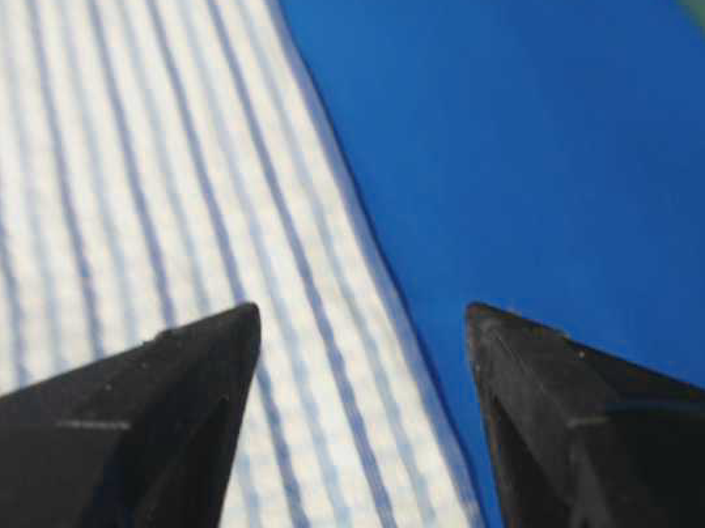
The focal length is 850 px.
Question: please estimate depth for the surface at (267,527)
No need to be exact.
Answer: 11 inches

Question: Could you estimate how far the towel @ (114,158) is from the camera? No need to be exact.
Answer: 14 inches

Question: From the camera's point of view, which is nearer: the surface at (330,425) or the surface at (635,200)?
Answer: The surface at (330,425)

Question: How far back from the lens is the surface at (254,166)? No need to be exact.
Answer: 14 inches

